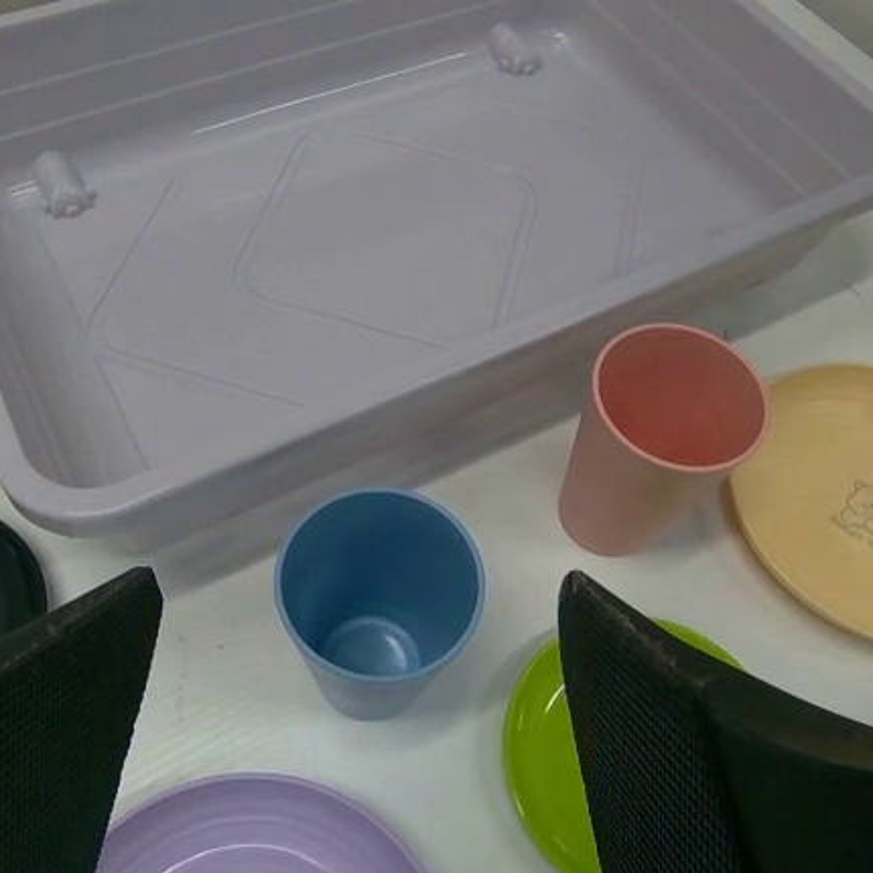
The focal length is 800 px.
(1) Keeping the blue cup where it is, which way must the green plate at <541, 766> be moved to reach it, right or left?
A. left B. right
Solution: A
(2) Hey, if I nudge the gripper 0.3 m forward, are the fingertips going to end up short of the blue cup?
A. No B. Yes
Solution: A
